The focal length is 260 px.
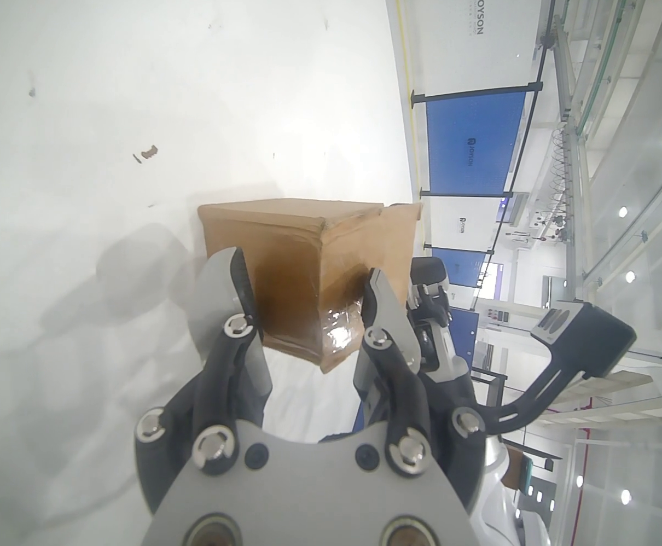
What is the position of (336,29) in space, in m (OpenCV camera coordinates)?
(0.006, -0.227, 0.237)

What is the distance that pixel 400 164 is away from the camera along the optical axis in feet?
1.652

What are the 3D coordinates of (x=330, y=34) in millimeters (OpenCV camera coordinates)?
(0, -215, 229)

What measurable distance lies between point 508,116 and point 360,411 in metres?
3.359

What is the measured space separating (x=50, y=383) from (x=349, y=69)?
1.112 ft

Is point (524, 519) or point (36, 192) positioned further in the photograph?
point (524, 519)

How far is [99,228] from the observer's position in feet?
0.325

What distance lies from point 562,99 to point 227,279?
690.5 cm

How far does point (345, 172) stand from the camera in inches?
11.78

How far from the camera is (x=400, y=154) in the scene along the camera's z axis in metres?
0.492

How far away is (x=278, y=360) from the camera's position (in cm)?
23.2

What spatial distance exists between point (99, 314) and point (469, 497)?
0.144 meters

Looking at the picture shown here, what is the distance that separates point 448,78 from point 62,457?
3.464 meters

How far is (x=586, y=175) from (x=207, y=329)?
687.0cm

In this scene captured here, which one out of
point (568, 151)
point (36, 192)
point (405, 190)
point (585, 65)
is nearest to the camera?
point (36, 192)

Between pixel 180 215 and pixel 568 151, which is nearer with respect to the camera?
pixel 180 215

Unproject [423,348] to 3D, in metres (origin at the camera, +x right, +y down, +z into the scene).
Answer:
(0.066, 0.054, 0.188)

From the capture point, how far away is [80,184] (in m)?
0.091

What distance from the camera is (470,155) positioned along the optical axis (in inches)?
126.73

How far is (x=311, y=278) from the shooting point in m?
0.111

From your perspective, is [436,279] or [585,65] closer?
[436,279]

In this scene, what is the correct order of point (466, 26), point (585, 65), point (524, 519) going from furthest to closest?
1. point (585, 65)
2. point (466, 26)
3. point (524, 519)

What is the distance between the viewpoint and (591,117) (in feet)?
15.055
